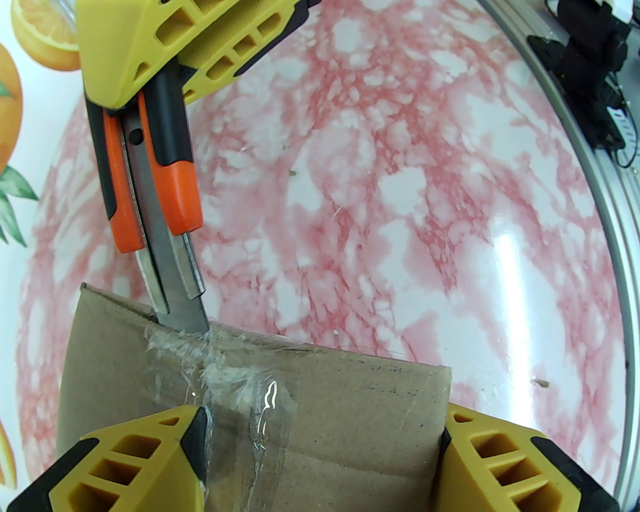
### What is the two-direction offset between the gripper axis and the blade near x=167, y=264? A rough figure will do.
It's 4 centimeters to the left and 4 centimeters up.

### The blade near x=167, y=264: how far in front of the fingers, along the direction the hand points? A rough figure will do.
2 centimeters.

